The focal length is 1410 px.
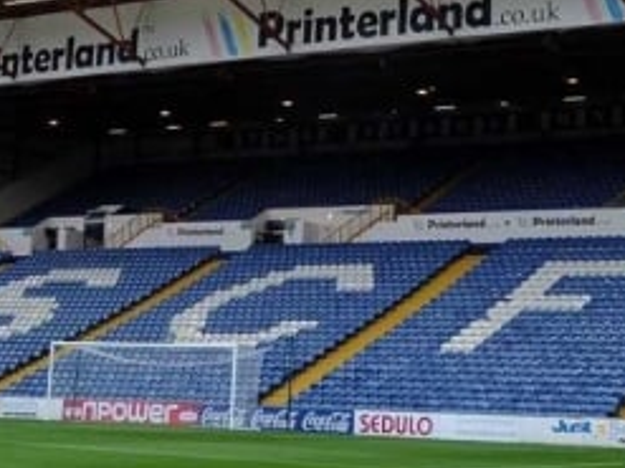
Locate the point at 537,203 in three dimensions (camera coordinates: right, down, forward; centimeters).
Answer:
(655, -86, 4094)

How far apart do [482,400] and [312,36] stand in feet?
34.4

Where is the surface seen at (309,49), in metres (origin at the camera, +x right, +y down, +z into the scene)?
(-0.05, -4.60, 35.45)

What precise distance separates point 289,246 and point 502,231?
670 cm

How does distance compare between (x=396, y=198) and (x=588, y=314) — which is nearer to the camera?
(x=588, y=314)

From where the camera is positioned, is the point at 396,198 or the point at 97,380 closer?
the point at 97,380

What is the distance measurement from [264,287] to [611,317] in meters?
11.3

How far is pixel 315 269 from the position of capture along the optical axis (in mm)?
40696

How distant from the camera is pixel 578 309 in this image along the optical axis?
33.9 m

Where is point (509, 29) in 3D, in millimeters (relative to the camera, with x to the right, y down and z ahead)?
(4514, -4719, 32143)

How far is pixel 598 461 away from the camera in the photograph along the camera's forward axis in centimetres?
2249

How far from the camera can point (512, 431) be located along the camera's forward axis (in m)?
28.4

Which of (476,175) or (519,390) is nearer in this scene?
(519,390)

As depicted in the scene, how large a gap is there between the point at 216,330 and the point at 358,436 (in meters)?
9.47

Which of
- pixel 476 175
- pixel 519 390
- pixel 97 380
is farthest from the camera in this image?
pixel 476 175

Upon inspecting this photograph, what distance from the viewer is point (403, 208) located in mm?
43778

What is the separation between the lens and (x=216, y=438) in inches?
1088

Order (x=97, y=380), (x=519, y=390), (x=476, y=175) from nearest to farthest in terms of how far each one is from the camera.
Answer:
(x=519, y=390) < (x=97, y=380) < (x=476, y=175)

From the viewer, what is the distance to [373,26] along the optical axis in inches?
1353

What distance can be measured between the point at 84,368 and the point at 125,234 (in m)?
11.2

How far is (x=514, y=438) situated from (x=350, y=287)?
11486 millimetres

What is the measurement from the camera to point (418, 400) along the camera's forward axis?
103ft

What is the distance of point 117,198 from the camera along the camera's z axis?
52.5 m
